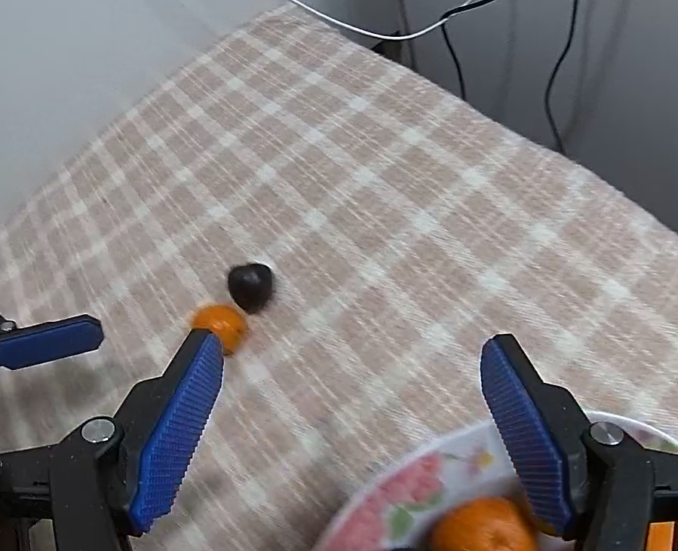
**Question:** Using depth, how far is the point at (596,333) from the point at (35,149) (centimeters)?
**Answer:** 41.9 centimeters

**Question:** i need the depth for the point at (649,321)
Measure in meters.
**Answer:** 0.187 meters

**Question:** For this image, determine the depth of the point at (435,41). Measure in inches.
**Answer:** 18.8 inches

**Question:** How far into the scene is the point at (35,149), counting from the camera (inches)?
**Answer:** 12.6 inches

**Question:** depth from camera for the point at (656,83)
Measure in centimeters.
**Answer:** 28.5 centimeters

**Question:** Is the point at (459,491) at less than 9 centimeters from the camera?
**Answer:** no

